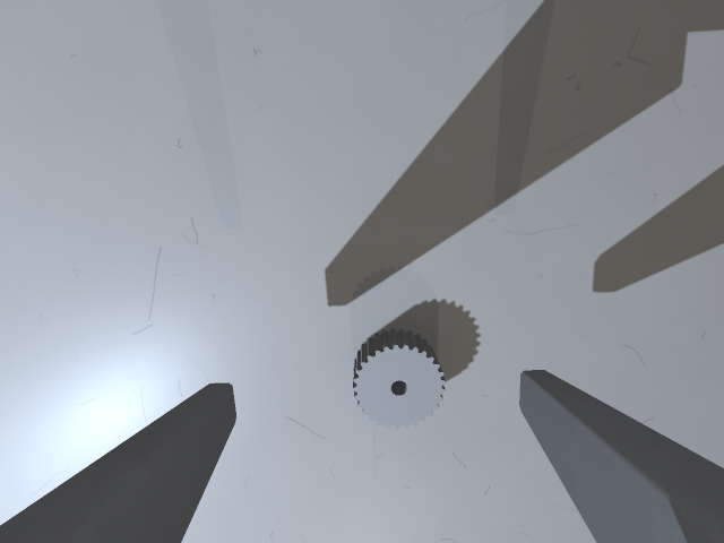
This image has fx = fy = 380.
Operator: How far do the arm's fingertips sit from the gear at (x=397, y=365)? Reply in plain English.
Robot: Distance is 21 mm.
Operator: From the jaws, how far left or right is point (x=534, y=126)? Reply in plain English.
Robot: Best guess: 57 mm right.
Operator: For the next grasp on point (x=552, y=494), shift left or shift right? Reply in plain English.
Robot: For point (x=552, y=494), it's right.
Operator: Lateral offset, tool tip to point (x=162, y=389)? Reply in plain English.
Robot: It's 89 mm left.
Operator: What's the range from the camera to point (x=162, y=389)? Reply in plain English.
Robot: 161 mm from the camera.
